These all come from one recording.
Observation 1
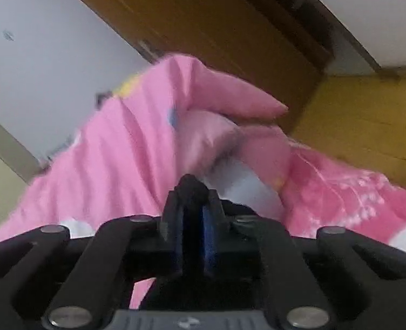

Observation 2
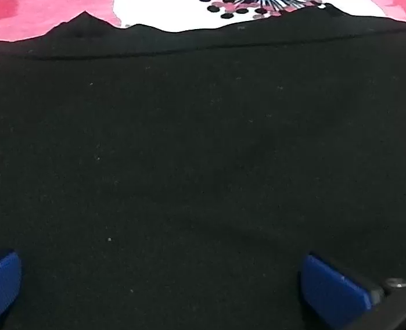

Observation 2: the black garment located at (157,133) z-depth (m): 0.2
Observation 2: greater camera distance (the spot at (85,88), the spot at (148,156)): spot at (85,88)
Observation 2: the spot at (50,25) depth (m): 0.3
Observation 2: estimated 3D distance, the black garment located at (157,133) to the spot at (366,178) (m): 0.1
